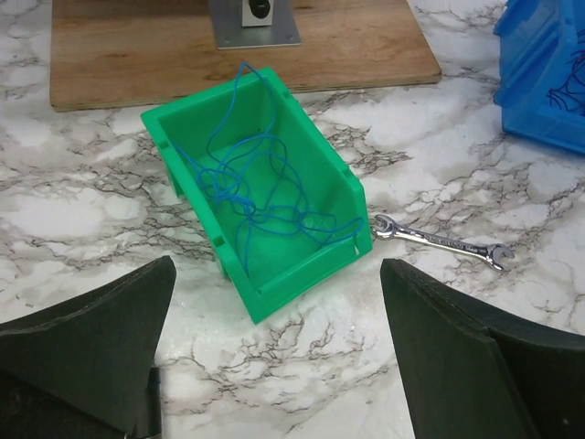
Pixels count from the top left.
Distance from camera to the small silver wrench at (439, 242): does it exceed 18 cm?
Yes
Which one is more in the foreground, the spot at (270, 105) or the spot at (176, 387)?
The spot at (176, 387)
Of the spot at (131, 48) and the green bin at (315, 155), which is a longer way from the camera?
The spot at (131, 48)
